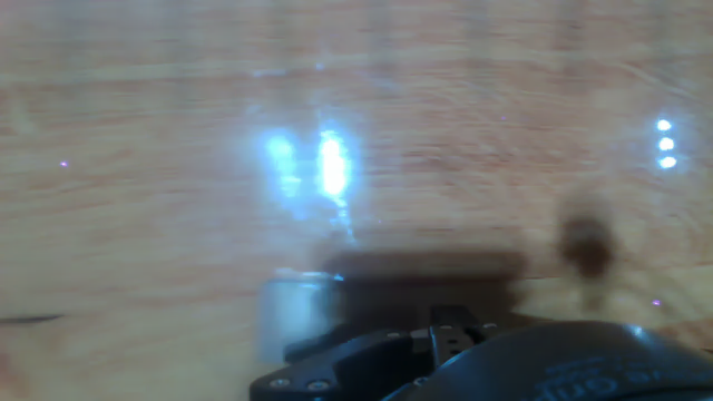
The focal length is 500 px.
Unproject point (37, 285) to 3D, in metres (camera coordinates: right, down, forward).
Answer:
(-0.142, 0.036, 0.221)

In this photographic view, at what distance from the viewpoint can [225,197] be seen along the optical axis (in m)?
0.23

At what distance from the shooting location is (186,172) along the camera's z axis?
0.23 metres

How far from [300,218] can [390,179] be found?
4.5 centimetres

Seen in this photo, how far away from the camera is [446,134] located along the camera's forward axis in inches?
9.21

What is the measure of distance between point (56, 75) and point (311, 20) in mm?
116

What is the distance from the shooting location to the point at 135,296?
0.22 m

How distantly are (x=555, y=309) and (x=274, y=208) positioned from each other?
0.14 meters

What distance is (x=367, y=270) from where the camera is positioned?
230mm

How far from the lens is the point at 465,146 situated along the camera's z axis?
0.23 metres

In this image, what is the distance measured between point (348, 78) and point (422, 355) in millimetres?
139

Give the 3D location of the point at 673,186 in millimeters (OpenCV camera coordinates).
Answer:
(147, -8, 240)

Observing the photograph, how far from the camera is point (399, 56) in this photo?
23.4 centimetres

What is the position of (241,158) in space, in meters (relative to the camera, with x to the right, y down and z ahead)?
(-0.055, -0.020, 0.228)

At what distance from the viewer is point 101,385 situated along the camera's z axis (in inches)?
8.72

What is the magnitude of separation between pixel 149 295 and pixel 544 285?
17.9cm

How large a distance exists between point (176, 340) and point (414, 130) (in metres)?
0.14

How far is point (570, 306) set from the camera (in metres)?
0.24
